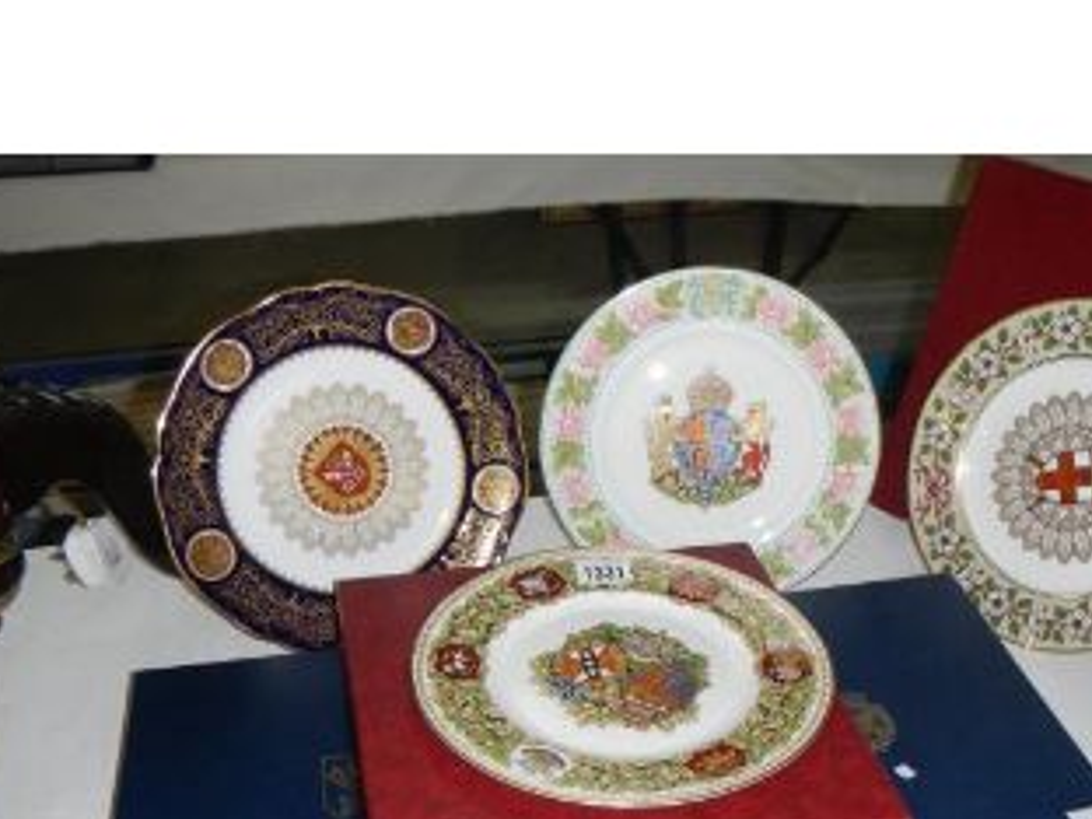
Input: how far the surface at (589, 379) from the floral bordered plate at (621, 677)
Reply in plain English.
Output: The distance is about 0.28 metres.
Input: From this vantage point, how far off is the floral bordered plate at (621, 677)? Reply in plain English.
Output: Estimated at 1.09 metres.
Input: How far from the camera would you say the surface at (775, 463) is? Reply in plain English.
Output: Maybe 1.29 metres.
